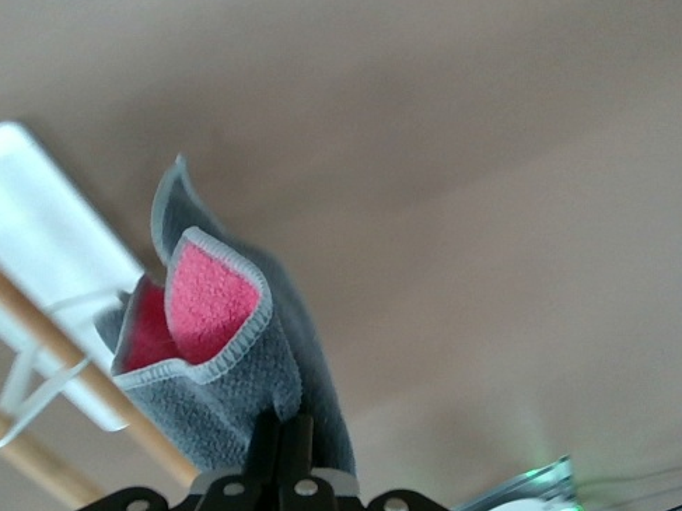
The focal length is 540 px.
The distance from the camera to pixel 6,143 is 12.6 inches.
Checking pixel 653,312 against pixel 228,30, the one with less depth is pixel 228,30.
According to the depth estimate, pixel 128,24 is 12.4 inches from the camera.
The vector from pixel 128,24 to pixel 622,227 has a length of 17.7 inches.
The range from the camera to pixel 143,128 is 13.6 inches.
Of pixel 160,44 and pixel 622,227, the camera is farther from pixel 622,227.
